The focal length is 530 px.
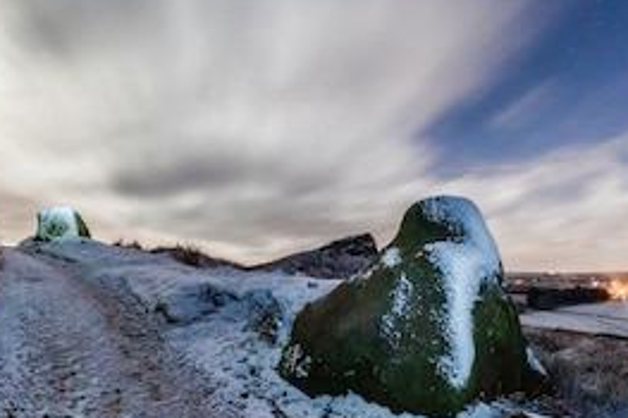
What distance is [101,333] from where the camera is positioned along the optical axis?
11240 mm

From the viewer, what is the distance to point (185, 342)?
34.8 ft

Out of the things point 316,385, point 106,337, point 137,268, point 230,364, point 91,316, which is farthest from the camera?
point 137,268

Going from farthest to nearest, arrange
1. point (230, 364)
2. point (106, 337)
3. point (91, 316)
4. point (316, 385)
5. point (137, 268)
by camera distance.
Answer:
point (137, 268)
point (91, 316)
point (106, 337)
point (230, 364)
point (316, 385)

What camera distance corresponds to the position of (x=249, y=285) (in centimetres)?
1336

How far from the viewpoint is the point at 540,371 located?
8.92 metres

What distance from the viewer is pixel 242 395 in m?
7.82

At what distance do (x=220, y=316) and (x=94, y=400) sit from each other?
463 cm

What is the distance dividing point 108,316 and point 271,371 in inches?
247

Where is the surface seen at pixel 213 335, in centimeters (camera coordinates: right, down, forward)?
(-221, 275, 1077)

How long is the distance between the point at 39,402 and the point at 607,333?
18.4 metres

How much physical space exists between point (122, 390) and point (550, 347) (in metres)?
10.8

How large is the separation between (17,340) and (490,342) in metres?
8.92

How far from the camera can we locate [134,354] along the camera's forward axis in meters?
9.78

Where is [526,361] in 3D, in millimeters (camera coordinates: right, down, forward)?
(3272, 2514, 8716)

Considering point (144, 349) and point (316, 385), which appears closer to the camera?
point (316, 385)

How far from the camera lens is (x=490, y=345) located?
7977 millimetres

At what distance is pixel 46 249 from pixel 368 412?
2933cm

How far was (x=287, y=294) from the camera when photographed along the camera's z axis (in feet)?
38.0

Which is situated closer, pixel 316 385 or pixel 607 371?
pixel 316 385

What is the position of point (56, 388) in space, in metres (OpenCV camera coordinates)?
(-4.12, 2.88, 7.73)

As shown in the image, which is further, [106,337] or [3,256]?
[3,256]

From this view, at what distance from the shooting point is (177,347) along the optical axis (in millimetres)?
10332
